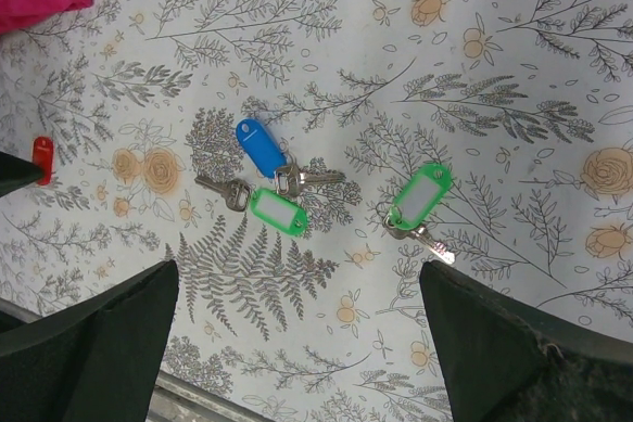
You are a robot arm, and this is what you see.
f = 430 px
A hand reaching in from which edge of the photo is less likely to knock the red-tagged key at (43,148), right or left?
right
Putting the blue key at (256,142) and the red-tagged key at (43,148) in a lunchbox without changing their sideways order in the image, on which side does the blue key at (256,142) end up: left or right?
right
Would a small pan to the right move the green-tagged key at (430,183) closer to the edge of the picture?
no
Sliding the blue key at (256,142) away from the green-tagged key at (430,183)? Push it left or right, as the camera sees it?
left
